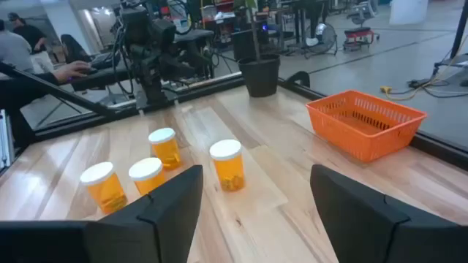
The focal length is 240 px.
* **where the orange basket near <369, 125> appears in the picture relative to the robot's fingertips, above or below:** above
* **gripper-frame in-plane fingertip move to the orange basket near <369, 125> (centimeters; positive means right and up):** +23.8, -8.4
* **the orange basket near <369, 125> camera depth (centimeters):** 43.6
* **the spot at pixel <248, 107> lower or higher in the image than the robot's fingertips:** higher
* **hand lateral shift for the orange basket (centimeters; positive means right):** +23.8
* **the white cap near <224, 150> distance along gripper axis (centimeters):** 20.7
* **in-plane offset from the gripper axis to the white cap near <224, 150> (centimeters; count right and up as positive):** -2.5, -8.3
